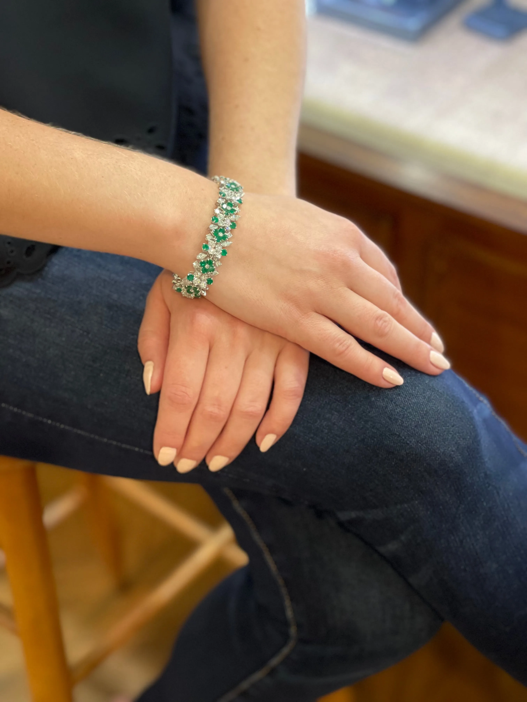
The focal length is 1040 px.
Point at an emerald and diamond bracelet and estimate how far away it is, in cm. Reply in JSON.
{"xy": [213, 240], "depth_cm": 53.0}
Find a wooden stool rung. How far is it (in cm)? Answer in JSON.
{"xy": [154, 602], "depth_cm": 81.5}
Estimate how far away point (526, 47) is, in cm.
87.8
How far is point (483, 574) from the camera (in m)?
0.536
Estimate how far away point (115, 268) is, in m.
0.577
